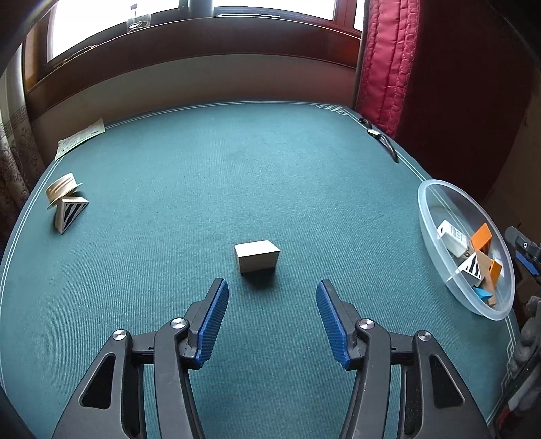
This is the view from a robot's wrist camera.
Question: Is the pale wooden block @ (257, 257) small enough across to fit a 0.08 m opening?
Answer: Yes

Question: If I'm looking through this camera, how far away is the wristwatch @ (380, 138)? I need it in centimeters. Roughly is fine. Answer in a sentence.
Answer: The depth of the wristwatch @ (380, 138) is 36 cm.

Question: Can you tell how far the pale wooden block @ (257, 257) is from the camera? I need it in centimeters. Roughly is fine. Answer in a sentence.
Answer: In camera coordinates, the pale wooden block @ (257, 257) has a depth of 15 cm.

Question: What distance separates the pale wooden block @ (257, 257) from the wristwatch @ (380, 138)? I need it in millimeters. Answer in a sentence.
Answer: The segment joining the pale wooden block @ (257, 257) and the wristwatch @ (380, 138) has a length of 380 mm.

